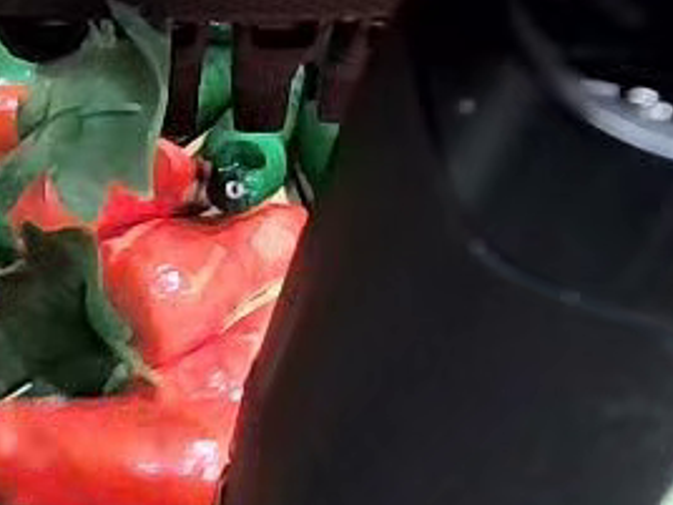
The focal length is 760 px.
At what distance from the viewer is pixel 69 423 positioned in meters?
0.128

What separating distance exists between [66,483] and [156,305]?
46 millimetres

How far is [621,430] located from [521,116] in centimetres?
2.6

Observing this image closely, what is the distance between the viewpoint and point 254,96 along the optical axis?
114 mm

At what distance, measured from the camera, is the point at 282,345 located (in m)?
0.071

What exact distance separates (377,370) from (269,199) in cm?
14.0

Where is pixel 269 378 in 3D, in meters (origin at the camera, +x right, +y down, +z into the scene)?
(-0.006, 0.012, 0.074)

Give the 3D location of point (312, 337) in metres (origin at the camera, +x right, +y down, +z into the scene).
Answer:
(-0.002, 0.007, 0.067)

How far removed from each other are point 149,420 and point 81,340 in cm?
2.7

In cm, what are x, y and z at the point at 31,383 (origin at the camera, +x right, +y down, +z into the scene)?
(-6.0, 2.6, 14.4)

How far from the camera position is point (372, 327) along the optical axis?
63mm

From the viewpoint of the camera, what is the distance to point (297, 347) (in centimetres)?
6.9

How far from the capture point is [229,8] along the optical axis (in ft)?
0.269

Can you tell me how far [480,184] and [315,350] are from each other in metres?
0.021

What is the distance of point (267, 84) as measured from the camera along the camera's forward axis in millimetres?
111

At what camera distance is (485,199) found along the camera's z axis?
0.182ft

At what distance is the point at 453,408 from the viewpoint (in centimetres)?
6.4

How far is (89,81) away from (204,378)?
0.069 m
